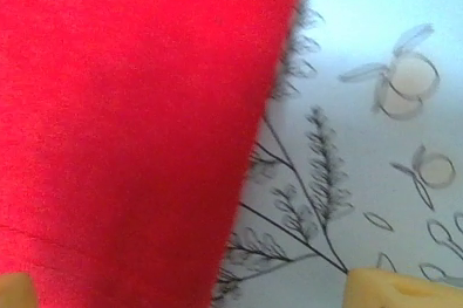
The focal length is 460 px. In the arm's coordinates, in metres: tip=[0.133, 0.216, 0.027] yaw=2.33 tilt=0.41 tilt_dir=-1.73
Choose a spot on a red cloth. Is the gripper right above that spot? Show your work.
Red cloth: pixel (47, 19)
Spot straight below the gripper: (204, 264)
Error right in the picture: about -0.036 m
Error up in the picture: about 0.056 m
Picture right, in the arm's axes = (cos(yaw), sin(yaw)) = (cos(2.33), sin(2.33)) = (-0.688, 0.725)
Picture up, in the arm's axes = (-sin(yaw), cos(yaw)) = (-0.725, -0.688)
Move = error right * picture right + error up * picture up = -0.036 * (-0.688, 0.725) + 0.056 * (-0.725, -0.688) = (-0.016, -0.065) m
New position = tip + move = (0.133, 0.216) + (-0.016, -0.065) = (0.117, 0.151) m
Distance to move = sqrt((-0.016)^2 + (-0.065)^2) = 0.067 m
Lined up (within 0.02 m)? 0.067 >= 0.02, so no
